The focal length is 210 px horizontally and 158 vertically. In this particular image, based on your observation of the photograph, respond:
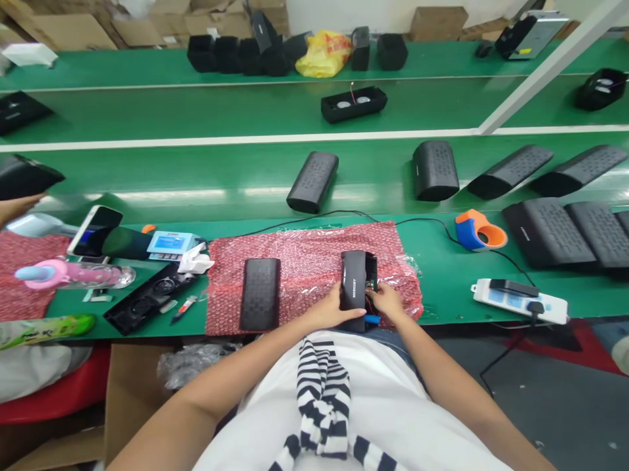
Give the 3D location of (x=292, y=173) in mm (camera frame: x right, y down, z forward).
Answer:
(-72, -273, 692)

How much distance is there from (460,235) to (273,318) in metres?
0.590

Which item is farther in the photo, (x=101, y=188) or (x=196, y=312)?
(x=101, y=188)

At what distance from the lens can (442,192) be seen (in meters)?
0.587

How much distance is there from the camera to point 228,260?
1.920 ft

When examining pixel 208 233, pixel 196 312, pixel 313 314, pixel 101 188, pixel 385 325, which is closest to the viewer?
pixel 313 314

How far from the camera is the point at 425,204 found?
0.653 metres

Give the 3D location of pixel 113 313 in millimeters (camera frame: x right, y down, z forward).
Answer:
(-510, 263, 541)

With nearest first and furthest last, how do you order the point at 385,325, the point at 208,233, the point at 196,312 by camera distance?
the point at 385,325, the point at 196,312, the point at 208,233

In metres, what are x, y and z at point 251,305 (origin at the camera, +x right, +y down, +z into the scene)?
(-0.154, 0.227, 0.508)

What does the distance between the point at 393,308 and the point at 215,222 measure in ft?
1.949

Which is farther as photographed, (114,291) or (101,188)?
(101,188)

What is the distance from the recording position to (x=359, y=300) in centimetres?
43.4

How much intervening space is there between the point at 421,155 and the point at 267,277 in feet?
2.136

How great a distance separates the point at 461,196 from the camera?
0.648 m

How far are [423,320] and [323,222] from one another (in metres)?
0.438

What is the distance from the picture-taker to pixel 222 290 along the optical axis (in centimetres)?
55.1

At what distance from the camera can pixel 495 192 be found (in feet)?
1.939

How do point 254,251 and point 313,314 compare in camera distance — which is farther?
point 254,251

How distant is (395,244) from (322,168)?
353 millimetres

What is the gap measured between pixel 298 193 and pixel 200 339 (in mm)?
875

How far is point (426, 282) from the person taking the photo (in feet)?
1.776

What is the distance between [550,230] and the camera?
487mm
